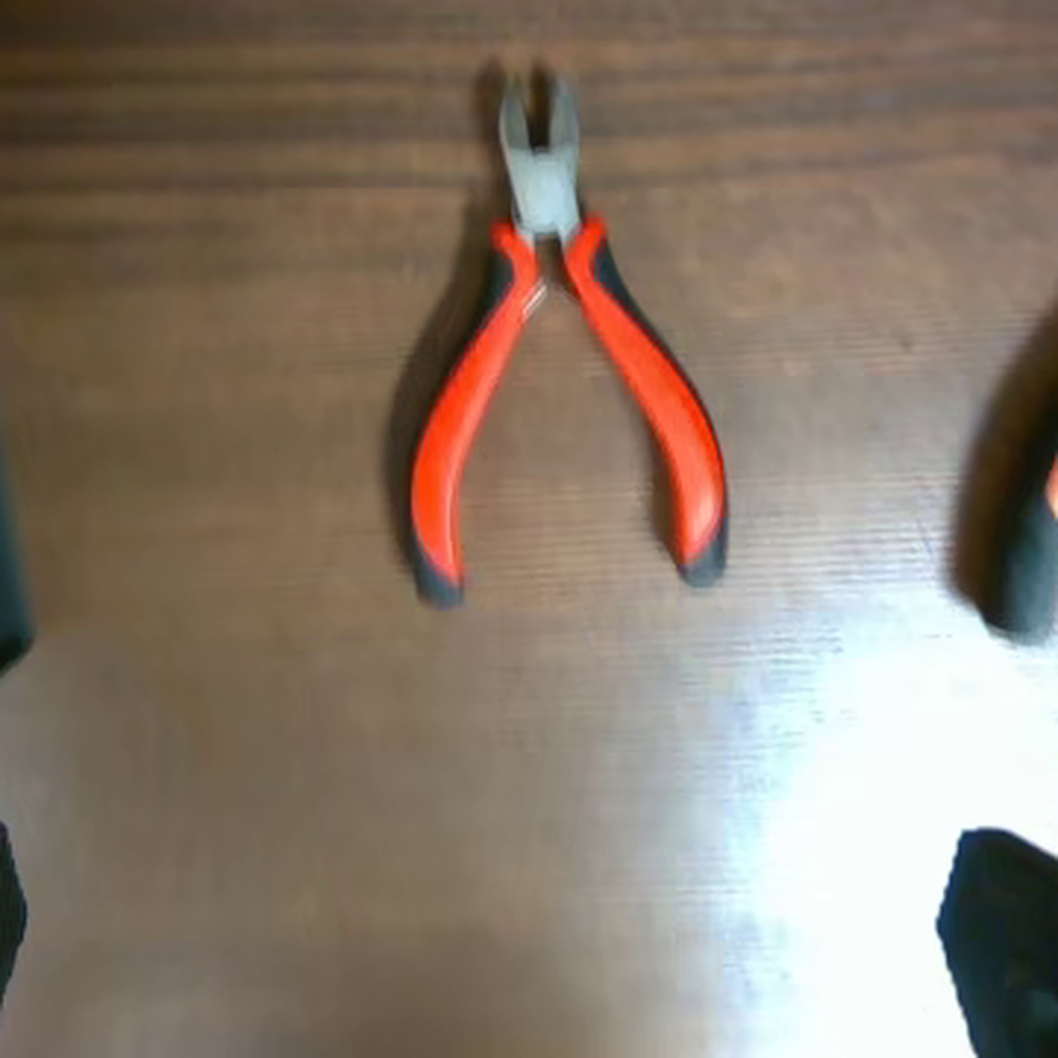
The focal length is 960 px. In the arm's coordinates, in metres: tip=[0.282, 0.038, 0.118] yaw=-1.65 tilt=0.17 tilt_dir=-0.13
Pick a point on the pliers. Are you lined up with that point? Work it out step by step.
Pliers: at (542, 166)
Spot straight below the gripper: (478, 533)
Gap right in the picture ~ 0.013 m
Gap up in the picture ~ 0.079 m
Picture right, in the arm's axes = (cos(yaw), sin(yaw)) = (cos(-1.65), sin(-1.65)) = (-0.079, -0.997)
Picture up, in the arm's axes = (-sin(yaw), cos(yaw)) = (0.997, -0.079)
Move = gap right * picture right + gap up * picture up = 0.013 * (-0.079, -0.997) + 0.079 * (0.997, -0.079) = (0.078, -0.019) m
Goal = tip + move = (0.282, 0.038) + (0.078, -0.019) = (0.360, 0.019) m
Length of the move = sqrt(0.078**2 + (-0.019)**2) = 0.080 m
Lined up (within 0.02 m)? 0.080 >= 0.02, so no
